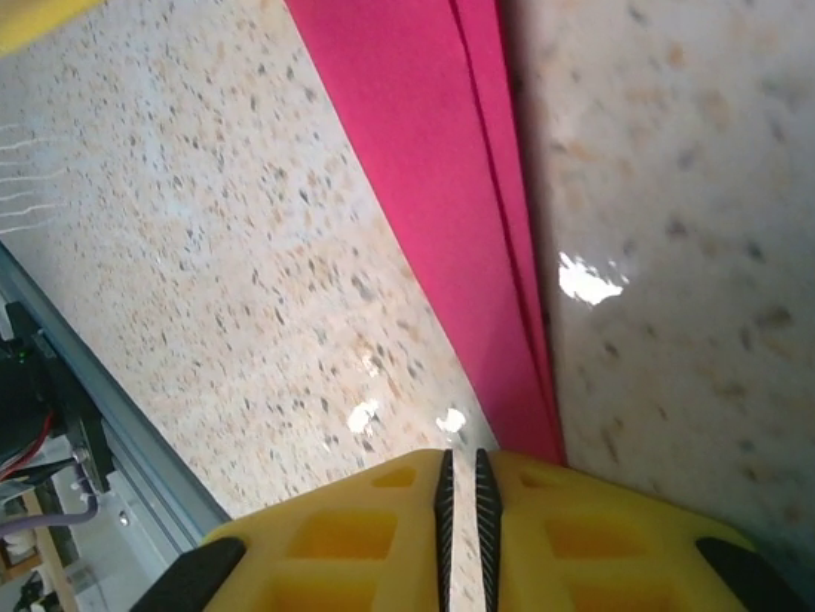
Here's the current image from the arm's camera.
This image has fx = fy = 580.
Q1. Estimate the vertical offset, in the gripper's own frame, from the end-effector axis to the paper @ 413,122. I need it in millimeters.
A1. up 54 mm

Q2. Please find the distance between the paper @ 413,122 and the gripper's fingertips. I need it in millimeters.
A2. 56 mm

